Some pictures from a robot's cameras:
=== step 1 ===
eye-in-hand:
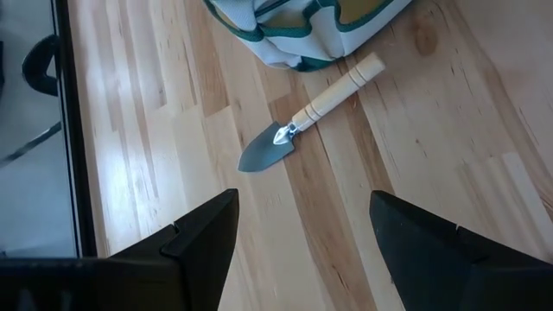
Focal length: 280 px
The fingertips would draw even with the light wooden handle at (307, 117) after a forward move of 6 inches.
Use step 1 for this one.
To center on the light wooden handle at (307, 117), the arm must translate right.
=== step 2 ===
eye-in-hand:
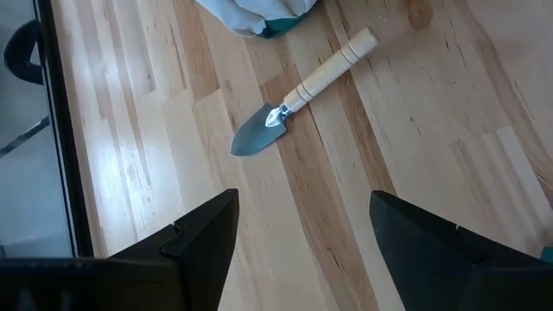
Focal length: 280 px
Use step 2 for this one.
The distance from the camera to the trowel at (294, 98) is 10 inches.
